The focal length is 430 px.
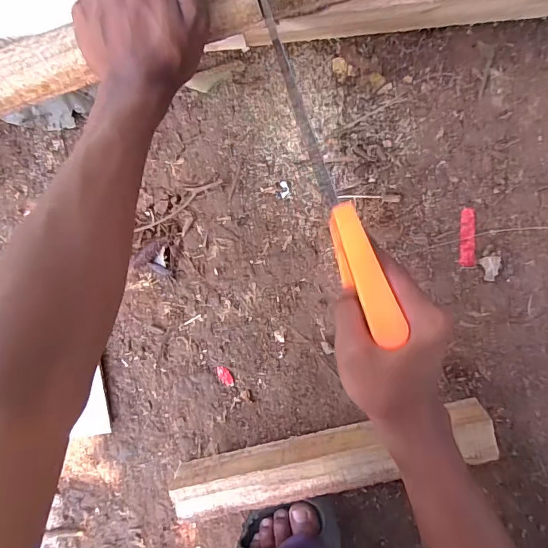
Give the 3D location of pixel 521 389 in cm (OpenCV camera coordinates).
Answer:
(25.7, 12.0, 44.2)

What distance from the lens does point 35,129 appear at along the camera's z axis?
1.558ft

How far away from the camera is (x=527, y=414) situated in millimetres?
445

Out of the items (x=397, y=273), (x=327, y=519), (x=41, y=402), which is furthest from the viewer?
(x=327, y=519)

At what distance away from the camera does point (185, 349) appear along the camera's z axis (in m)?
0.473

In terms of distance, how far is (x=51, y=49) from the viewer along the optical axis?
1.188 ft

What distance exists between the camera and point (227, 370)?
47.4 cm

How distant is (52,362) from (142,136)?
18.1 centimetres

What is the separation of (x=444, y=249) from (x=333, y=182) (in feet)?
0.439

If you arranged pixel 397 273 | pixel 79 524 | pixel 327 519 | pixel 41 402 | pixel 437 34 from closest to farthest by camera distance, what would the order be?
pixel 41 402 < pixel 397 273 < pixel 437 34 < pixel 327 519 < pixel 79 524

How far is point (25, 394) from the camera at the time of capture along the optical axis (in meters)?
0.216

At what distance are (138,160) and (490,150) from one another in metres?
0.335

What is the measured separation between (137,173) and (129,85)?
0.068m

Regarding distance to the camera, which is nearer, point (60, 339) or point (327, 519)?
point (60, 339)

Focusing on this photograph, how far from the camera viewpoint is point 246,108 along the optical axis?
0.446m

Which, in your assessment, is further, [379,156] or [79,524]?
[79,524]

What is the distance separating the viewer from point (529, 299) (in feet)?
1.407

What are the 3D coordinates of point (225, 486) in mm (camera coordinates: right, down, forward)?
(-50, 220, 440)

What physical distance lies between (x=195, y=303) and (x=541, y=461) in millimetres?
402

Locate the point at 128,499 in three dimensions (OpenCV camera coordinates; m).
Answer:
(-0.173, 0.267, 0.503)

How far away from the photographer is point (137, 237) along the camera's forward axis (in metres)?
0.474

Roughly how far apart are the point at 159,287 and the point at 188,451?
0.190 metres

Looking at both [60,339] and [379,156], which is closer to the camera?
[60,339]
